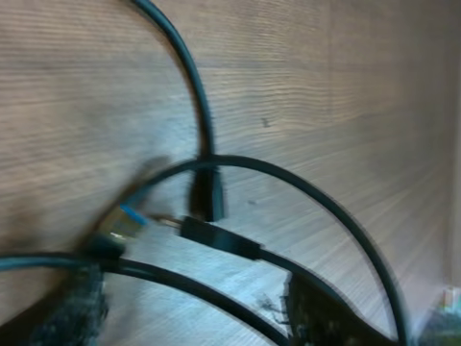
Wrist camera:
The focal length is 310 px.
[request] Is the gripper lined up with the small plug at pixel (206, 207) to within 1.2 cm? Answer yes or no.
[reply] No.
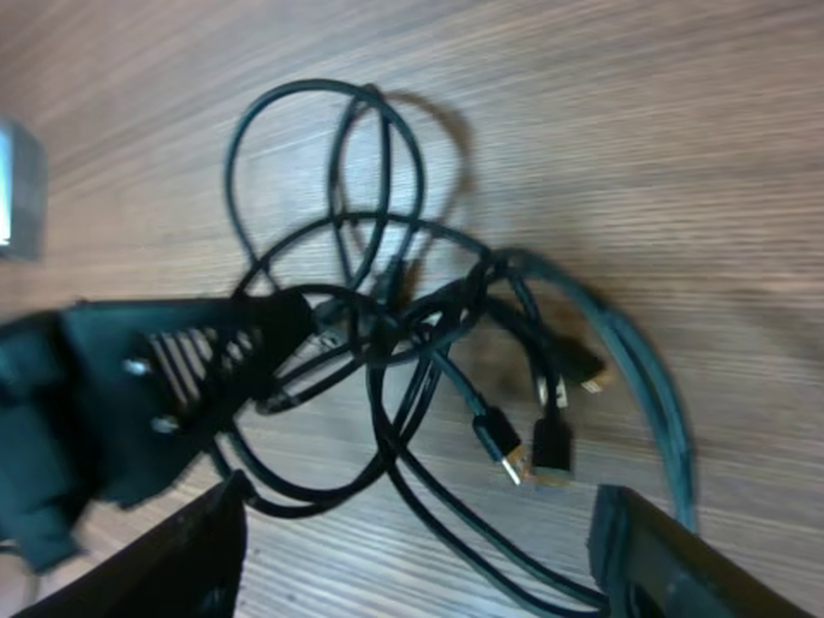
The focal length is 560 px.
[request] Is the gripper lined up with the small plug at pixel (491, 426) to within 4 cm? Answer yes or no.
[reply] No.
